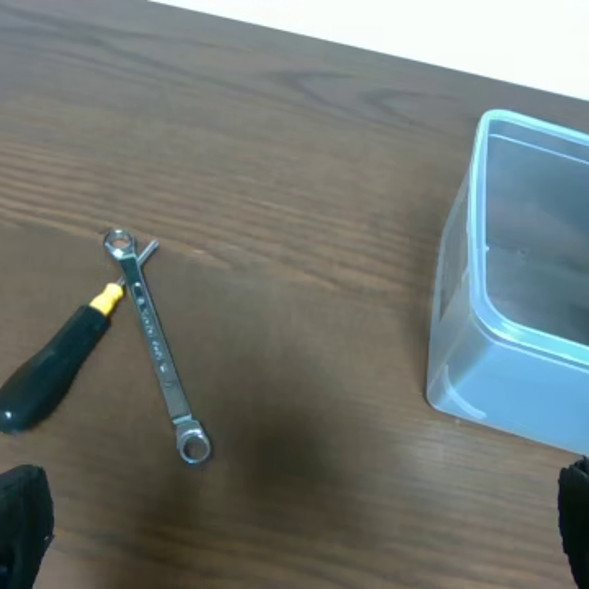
> What is the forward (approach-axis) distance from the jaw tips to the wrench near (120, 244)?
A. 10 in
B. 17 in
A.
> Gripper needs to go left or right to reach the screwdriver near (30, 395)?
A. left
B. right
A.
> How far are you from the box near (553, 368)? Measure from the fingertips.
A. 4 in
B. 7 in
B.
> How far forward along the approach axis does the screwdriver near (30, 395) sit relative to the gripper's fingertips?
A. 5 in
B. 3 in
A.
> Identify whether the wrench near (120, 244) is left or right of the gripper in the image.
A. right
B. left
B.
